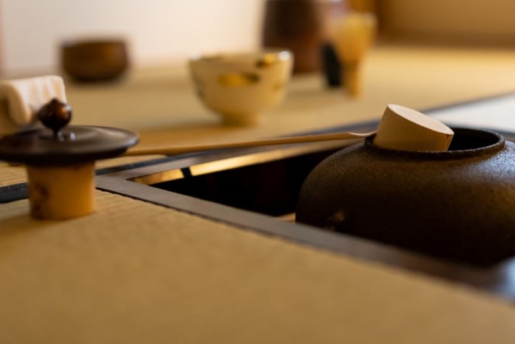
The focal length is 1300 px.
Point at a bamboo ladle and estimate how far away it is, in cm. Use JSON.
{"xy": [386, 135], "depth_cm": 117.3}
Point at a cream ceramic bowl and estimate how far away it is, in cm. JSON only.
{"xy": [242, 83], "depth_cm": 163.8}
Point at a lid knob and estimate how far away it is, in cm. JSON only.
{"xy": [55, 115], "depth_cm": 103.2}
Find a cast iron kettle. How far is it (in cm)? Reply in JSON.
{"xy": [444, 198], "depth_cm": 107.6}
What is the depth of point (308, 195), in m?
1.178
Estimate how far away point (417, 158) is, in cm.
111.9
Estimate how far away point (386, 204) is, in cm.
109.3
